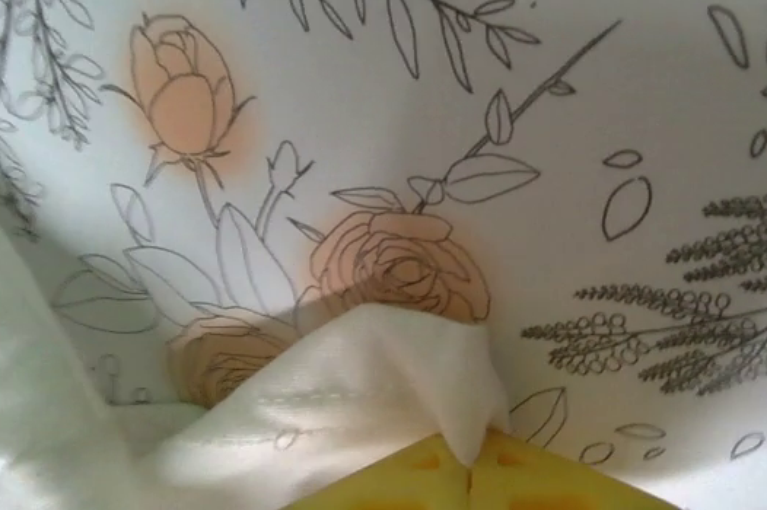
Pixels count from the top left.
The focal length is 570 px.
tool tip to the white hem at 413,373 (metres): 0.020
